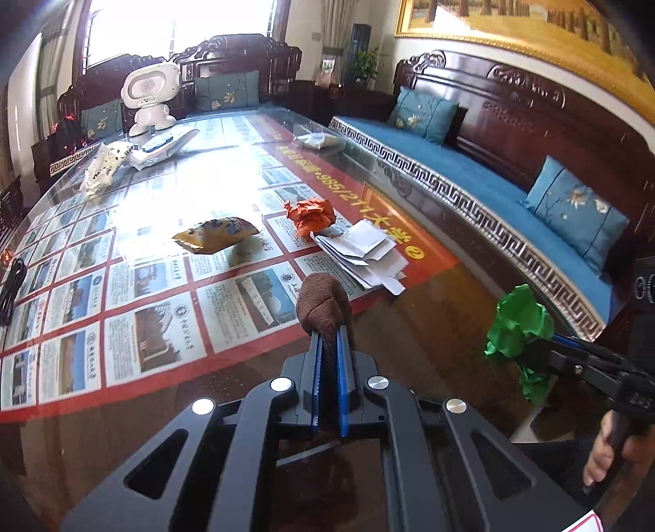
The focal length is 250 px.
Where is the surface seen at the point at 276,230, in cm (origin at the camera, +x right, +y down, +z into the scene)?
(-6.3, -5.1, 29.4)

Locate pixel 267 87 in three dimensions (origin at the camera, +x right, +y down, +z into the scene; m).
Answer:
(-0.511, -1.550, 1.638)

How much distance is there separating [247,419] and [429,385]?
162 mm

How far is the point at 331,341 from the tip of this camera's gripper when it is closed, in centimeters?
2.5

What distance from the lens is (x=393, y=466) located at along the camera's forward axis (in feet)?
0.154

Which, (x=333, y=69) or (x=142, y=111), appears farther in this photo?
(x=333, y=69)

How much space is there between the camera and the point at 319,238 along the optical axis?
10.31 inches

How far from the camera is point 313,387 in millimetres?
77

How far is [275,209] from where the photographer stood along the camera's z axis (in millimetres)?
329

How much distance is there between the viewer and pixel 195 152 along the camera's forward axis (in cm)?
48.9

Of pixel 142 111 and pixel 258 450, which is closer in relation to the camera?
pixel 258 450

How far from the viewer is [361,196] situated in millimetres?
390

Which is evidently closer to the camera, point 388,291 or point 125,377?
point 125,377

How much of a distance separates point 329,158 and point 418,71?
159.0cm

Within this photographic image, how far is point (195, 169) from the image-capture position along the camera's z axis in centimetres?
41.5

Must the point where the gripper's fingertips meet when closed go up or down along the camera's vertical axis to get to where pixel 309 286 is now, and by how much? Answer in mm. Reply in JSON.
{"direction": "up", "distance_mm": 28}

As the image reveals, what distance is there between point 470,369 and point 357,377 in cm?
16.5

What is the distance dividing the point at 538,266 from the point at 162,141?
3.438ft

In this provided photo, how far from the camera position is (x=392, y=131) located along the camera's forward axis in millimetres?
1300

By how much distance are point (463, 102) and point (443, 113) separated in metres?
0.175

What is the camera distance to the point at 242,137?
0.598 metres

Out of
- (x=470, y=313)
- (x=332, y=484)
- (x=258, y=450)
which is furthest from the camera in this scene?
(x=470, y=313)

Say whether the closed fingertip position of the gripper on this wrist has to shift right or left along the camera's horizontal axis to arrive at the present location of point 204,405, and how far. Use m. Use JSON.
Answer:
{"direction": "left", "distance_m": 0.039}

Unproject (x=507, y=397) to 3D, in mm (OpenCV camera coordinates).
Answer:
(163, 113, 167)

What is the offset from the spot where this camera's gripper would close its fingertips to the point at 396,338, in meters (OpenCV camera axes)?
(0.059, 0.021, 0.076)

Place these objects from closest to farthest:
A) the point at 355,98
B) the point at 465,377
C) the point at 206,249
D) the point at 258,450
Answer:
the point at 258,450 < the point at 465,377 < the point at 206,249 < the point at 355,98

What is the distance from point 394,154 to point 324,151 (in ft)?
1.994
